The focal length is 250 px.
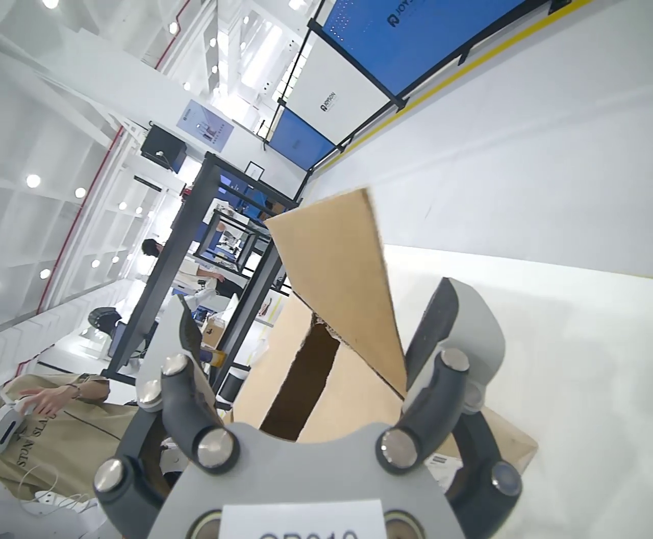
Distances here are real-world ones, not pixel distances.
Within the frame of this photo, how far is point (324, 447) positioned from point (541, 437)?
247 mm

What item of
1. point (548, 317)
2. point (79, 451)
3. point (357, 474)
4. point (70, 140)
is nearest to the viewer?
point (357, 474)

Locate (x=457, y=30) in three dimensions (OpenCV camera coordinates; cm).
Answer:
(105.7, -181.5, 164.2)

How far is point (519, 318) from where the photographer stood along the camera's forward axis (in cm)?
24.6

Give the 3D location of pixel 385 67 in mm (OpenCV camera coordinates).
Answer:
(660, -1969, 2230)

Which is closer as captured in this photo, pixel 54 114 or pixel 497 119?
pixel 497 119

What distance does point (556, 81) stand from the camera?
1.028 metres

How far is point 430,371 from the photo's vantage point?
7.1 centimetres

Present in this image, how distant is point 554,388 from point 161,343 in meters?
0.292

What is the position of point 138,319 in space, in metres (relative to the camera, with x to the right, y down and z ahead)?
(-0.547, 0.146, 0.751)

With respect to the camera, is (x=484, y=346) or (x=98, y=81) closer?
(x=484, y=346)

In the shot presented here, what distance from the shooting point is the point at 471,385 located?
0.245 feet

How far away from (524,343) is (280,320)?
12.20 inches

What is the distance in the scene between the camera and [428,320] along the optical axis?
0.088 m

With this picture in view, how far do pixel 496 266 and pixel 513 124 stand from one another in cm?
140.2

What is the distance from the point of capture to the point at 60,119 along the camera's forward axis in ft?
10.361

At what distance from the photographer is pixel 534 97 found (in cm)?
111.3

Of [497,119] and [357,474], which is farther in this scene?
[497,119]

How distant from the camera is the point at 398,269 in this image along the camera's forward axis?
45.4 centimetres

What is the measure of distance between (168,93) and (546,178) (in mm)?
3988

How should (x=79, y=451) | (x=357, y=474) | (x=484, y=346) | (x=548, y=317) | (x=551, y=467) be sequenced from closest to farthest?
(x=357, y=474) → (x=484, y=346) → (x=551, y=467) → (x=548, y=317) → (x=79, y=451)

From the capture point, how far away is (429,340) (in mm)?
82

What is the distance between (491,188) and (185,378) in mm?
1441
